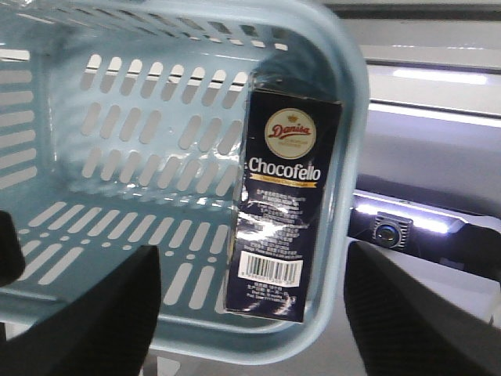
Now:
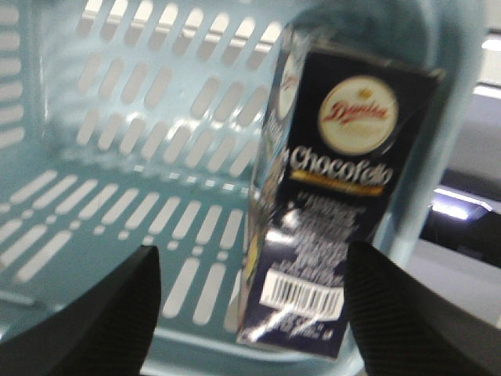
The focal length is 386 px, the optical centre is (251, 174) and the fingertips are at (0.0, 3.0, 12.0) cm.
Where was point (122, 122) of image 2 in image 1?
[121, 157]
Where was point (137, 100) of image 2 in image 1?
[133, 138]
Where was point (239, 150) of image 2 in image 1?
[222, 175]
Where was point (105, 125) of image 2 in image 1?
[106, 161]
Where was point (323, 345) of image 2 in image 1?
[291, 310]
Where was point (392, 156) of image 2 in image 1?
[318, 159]
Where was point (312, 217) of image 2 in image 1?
[268, 207]
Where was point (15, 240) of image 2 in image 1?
[36, 254]
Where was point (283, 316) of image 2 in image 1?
[257, 286]
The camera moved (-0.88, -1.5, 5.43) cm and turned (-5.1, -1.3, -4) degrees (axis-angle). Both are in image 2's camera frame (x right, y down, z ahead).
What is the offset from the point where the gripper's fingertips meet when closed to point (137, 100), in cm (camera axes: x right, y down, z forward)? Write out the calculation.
In image 1: (133, 138)
Lens distortion: small
With the camera's turn undone = (133, 138) rotated by (5.1, 1.3, 4) degrees = (145, 95)
Parallax in x = 145 − 137 = 8 px, too small to triangulate
Depth ≈ 28.2 cm
Right of the camera = (x − centre x) × depth ÷ focal length = (137 − 251) × 28.2 ÷ 386 = -8.3 cm
Down from the camera = (y − centre y) × depth ÷ focal length = (100 − 174) × 28.2 ÷ 386 = -5.4 cm
From the fingertips = (right, down, depth) − fingertips = (-8.3, -5.4, 28.2) − (0.0, 3.0, 12.0) = (-8.3, -8.4, 16.2) cm
Would the fingertips close on that exact spot? no
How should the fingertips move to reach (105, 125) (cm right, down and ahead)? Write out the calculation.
In image 1: (106, 161)
Lens distortion: small, but there's too little parallax to triangulate reliably
Depth ≈ 29.2 cm
Right of the camera = (x − centre x) × depth ÷ focal length = (105 − 251) × 29.2 ÷ 386 = -11.0 cm
Down from the camera = (y − centre y) × depth ÷ focal length = (125 − 174) × 29.2 ÷ 386 = -3.7 cm
From the fingertips = (right, down, depth) − fingertips = (-11.0, -3.7, 29.2) − (0.0, 3.0, 12.0) = (-11.0, -6.7, 17.2) cm
Would the fingertips close on that exact spot? no
